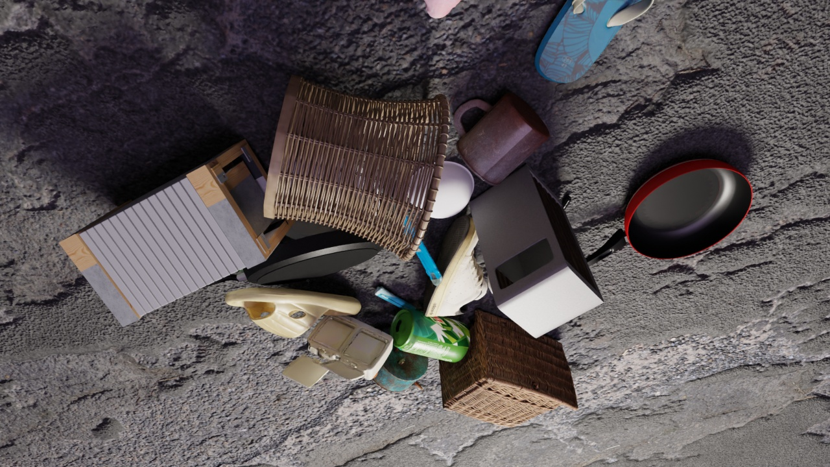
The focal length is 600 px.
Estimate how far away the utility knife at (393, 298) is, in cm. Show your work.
Opposite edges: (377, 288), (413, 309)
Physical span across the view ~ 8.1 cm
Apparent span = sqrt((413 - 377)**2 + (309 - 288)**2) = 42 px
Distance = focal length * physical span / apparent span = 600 * 8.1 / 42 = 115.7 cm
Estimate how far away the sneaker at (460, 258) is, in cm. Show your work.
Opposite edges: (469, 214), (432, 316)
Physical span across the view ~ 19.1 cm
Apparent span = sqrt((469 - 432)**2 + (316 - 214)**2) = 109 px
Distance = focal length * physical span / apparent span = 600 * 19.1 / 109 = 105.1 cm
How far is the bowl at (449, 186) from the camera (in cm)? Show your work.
Opposite edges: (457, 162), (443, 219)
Physical span across the view ~ 9.3 cm
Apparent span = sqrt((457 - 443)**2 + (219 - 162)**2) = 59 px
Distance = focal length * physical span / apparent span = 600 * 9.3 / 59 = 94.6 cm
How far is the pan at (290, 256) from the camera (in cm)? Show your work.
Opposite edges: (220, 280), (377, 254)
Physical span across the view ~ 25.2 cm
Apparent span = sqrt((377 - 220)**2 + (280 - 254)**2) = 159 px
Distance = focal length * physical span / apparent span = 600 * 25.2 / 159 = 95.1 cm
